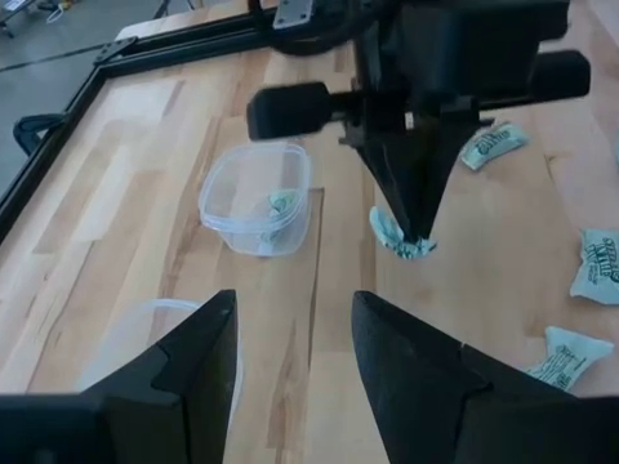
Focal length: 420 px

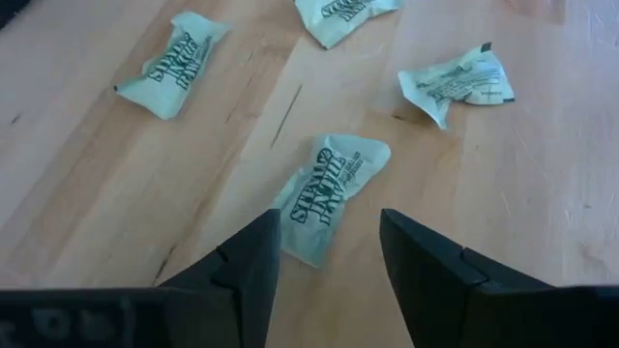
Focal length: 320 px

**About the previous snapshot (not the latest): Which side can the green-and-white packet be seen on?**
right

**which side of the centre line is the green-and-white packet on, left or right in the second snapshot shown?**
right

